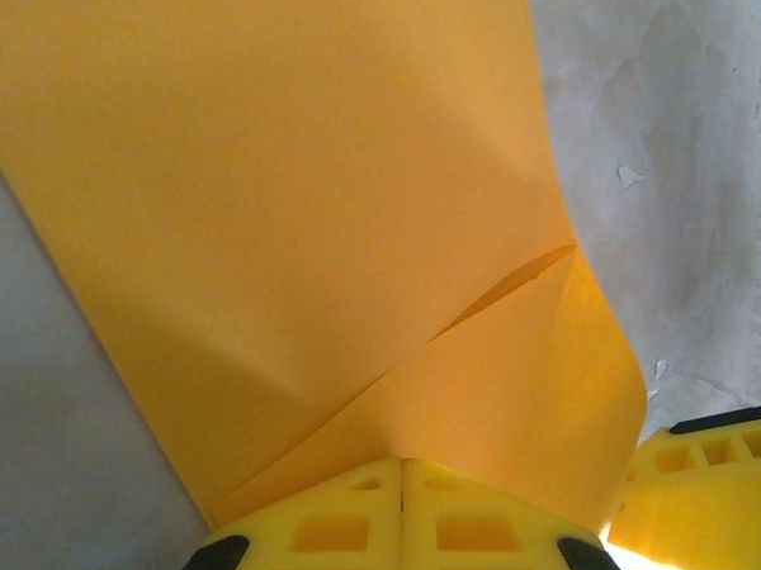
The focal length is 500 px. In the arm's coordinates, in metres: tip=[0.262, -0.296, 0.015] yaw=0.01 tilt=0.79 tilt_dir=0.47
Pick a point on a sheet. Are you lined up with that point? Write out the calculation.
Sheet: at (279, 185)
Spot straight below the gripper: (394, 481)
Error right in the image ≈ -0.022 m
Error up in the image ≈ 0.054 m
Image right, in the arm's axes = (cos(yaw), sin(yaw)) = (cos(0.01), sin(0.01)) = (1.000, 0.010)
Image up, in the arm's axes = (-sin(yaw), cos(yaw)) = (-0.010, 1.000)
Move = error right × image right + error up × image up = -0.022 × (1.000, 0.010) + 0.054 × (-0.010, 1.000) = (-0.023, 0.054) m
Target = tip + move = (0.262, -0.296) + (-0.023, 0.054) = (0.239, -0.242) m
Length of the move = √((-0.023)² + 0.054²) = 0.059 m
Lined up (within 0.02 m)? 0.059 ≥ 0.02, so no
